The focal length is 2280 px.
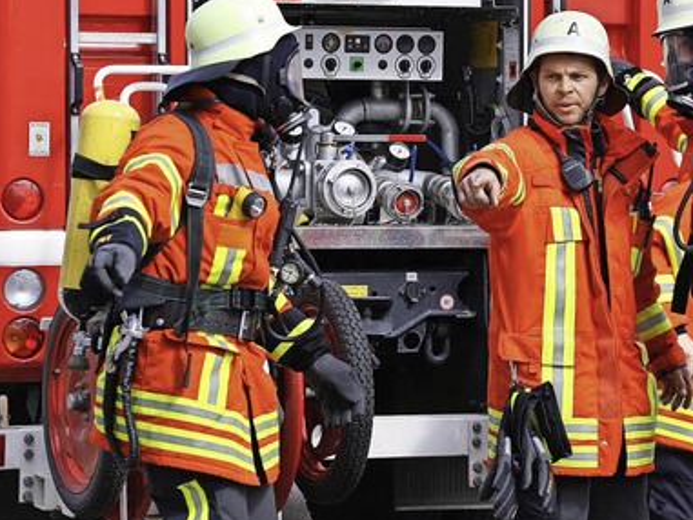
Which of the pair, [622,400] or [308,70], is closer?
[622,400]

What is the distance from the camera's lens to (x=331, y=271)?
784 cm

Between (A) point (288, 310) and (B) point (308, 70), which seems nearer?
(A) point (288, 310)

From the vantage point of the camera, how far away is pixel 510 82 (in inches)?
325

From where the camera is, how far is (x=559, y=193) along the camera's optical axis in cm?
608

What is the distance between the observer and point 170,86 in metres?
6.03

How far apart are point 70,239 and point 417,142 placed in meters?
2.32

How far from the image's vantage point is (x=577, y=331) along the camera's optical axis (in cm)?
602

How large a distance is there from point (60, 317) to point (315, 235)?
0.99 m

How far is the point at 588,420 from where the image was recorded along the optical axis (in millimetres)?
6008

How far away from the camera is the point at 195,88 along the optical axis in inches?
238

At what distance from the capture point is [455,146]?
342 inches

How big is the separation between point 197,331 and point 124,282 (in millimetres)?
473

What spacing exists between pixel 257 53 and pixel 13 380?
1.94 metres

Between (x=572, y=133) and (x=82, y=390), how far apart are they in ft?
5.92

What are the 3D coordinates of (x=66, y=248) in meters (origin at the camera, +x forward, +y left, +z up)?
(6.51, 0.79, 0.03)

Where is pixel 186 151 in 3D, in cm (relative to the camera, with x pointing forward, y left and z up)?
(580, 41, 27)

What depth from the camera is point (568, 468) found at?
597cm

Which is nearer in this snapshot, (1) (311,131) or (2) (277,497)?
(2) (277,497)

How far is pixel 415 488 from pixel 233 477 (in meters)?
2.53

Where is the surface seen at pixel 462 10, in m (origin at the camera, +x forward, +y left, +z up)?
(8.38, -0.43, 0.92)
